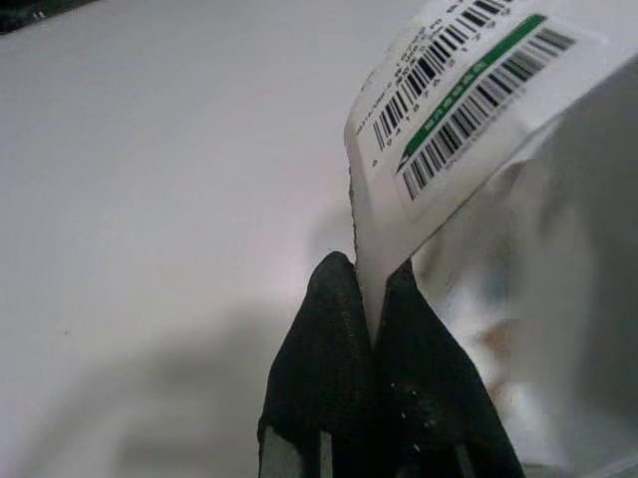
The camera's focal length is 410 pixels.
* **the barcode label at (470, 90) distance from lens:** 2.8 inches
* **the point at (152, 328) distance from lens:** 7.1 inches
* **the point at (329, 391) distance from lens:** 2.4 inches
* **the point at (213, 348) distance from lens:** 6.7 inches
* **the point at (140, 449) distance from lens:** 5.8 inches
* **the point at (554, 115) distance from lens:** 2.3 inches
